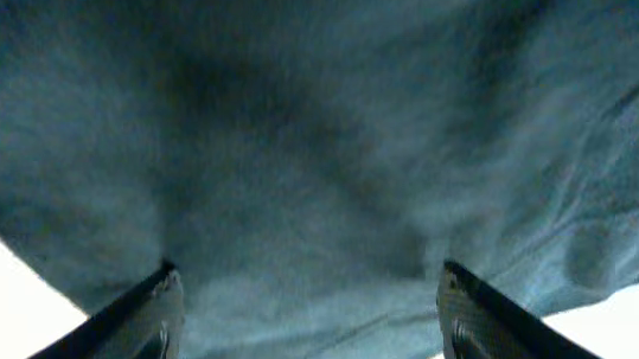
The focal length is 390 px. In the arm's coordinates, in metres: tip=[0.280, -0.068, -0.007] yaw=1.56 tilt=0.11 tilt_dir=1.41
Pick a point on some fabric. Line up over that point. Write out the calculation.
Fabric: at (300, 111)
Spot straight below the gripper: (308, 269)
Error right in the image ≈ -0.001 m
Error up in the image ≈ 0.043 m
Image right, in the arm's axes = (cos(yaw), sin(yaw)) = (cos(1.56), sin(1.56)) = (0.011, 1.000)
Image up, in the arm's axes = (-sin(yaw), cos(yaw)) = (-1.000, 0.011)
Move = error right × image right + error up × image up = -0.001 × (0.011, 1.000) + 0.043 × (-1.000, 0.011) = (-0.043, -0.001) m
Target = tip + move = (0.280, -0.068) + (-0.043, -0.001) = (0.237, -0.069) m
Length of the move = √((-0.043)² + (-0.001)²) = 0.043 m
Lined up before the move (within 0.02 m)? 0.043 ≥ 0.02, so no
